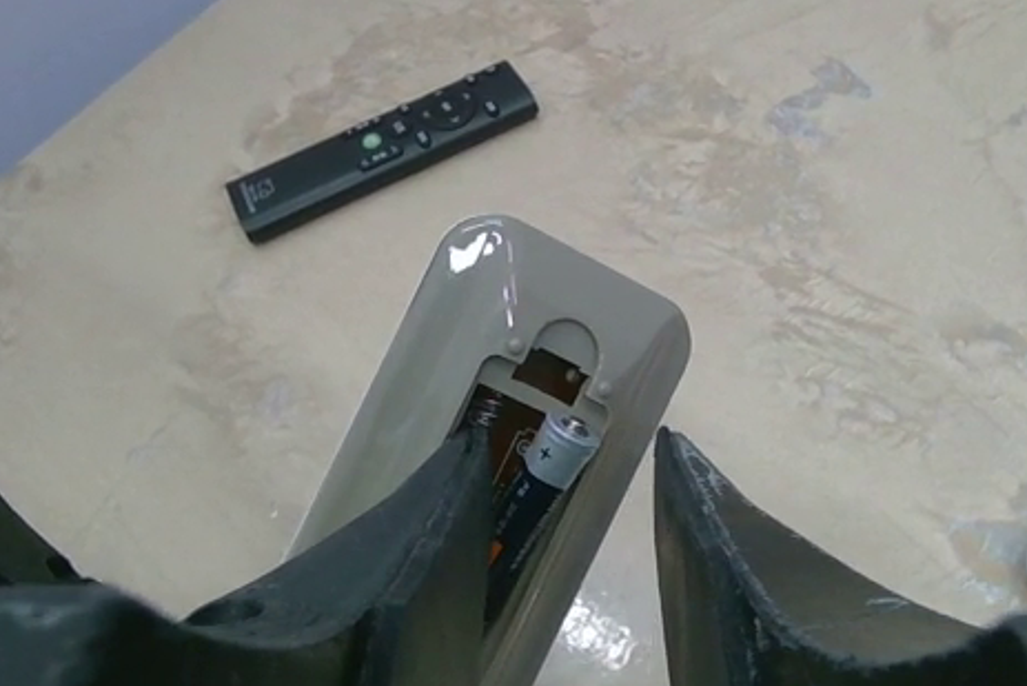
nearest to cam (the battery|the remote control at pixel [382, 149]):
The battery
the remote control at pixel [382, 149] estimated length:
14.8 centimetres
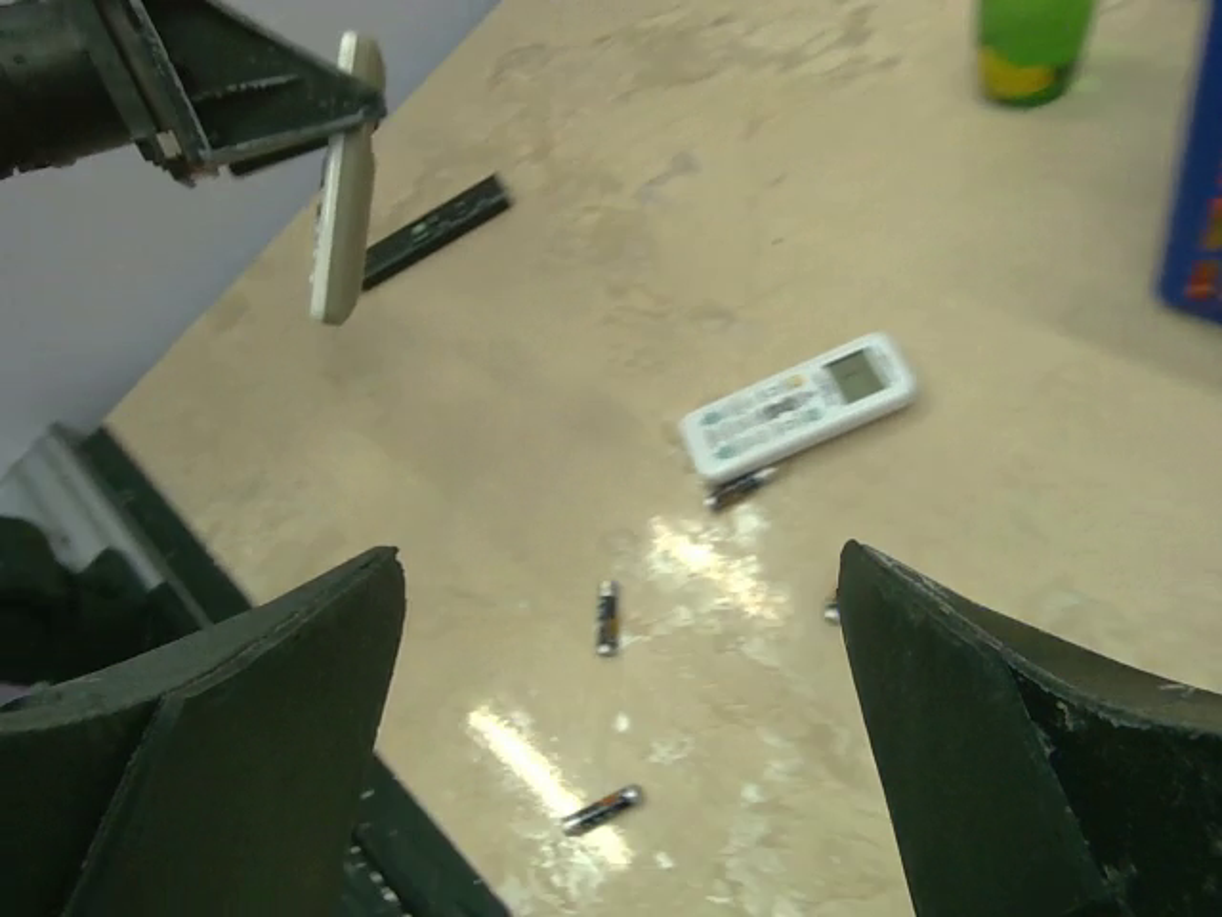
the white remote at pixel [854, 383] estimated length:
12.9 centimetres
